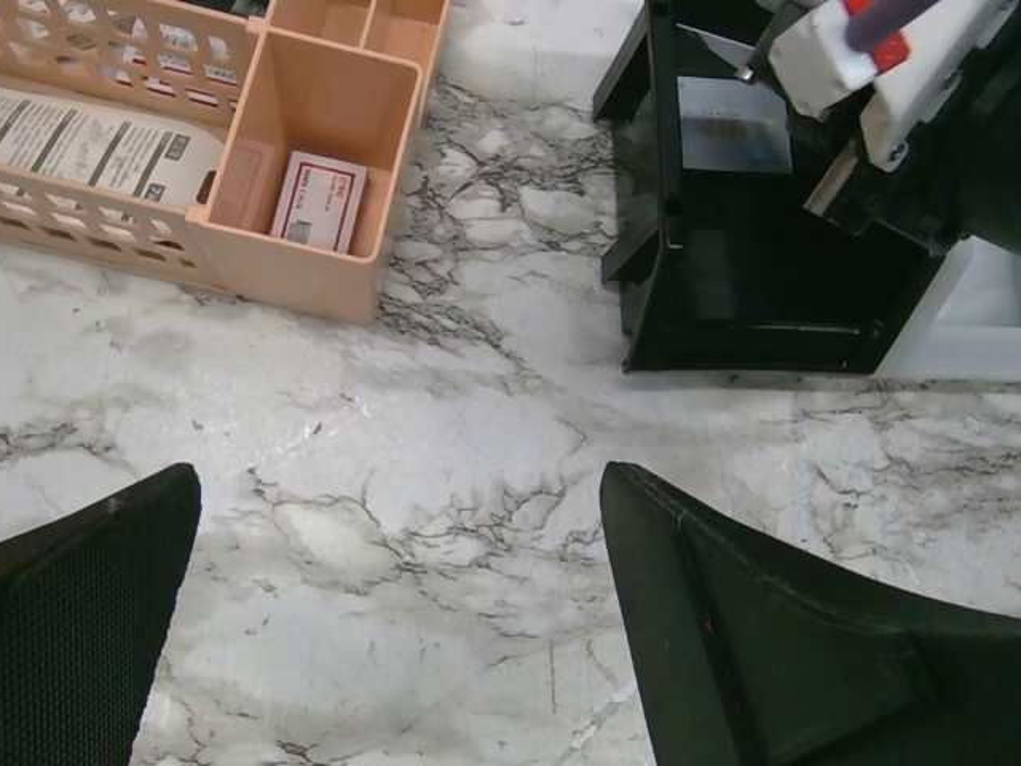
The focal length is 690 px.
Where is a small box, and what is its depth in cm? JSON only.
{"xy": [326, 182], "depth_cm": 32.8}
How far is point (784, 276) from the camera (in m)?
0.36
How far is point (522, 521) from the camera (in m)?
0.33
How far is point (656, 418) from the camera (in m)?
0.34
